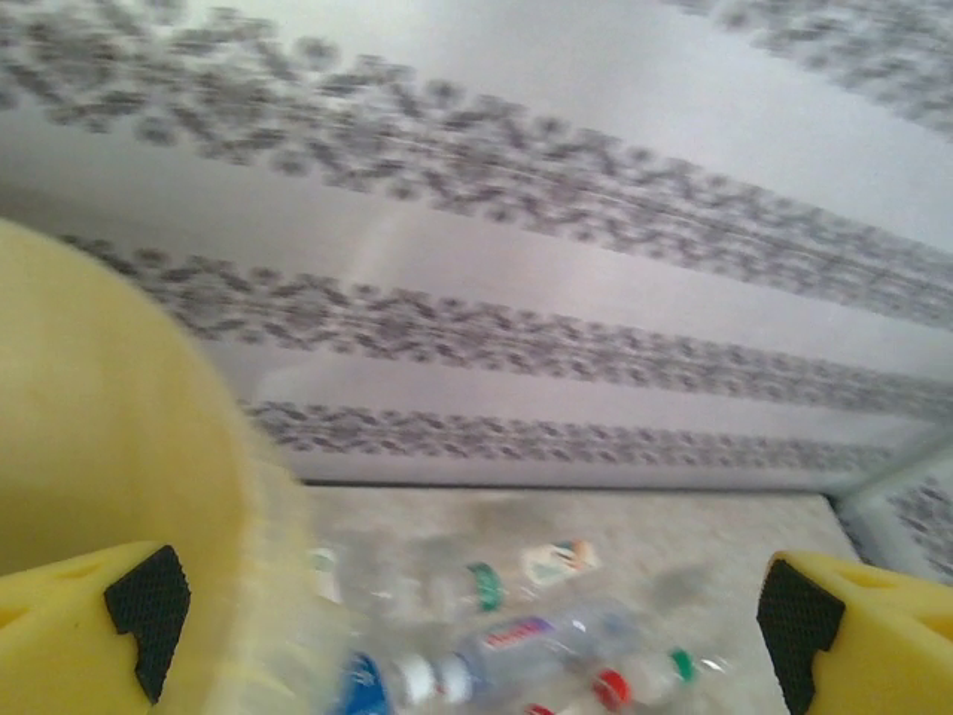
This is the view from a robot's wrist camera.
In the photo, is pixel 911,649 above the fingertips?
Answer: No.
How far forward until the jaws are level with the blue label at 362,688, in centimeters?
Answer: 17.8cm.
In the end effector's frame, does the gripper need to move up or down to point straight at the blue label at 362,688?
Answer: Down.
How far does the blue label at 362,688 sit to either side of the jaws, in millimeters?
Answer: Left by 70mm.
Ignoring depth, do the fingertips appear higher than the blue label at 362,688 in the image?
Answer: Yes.
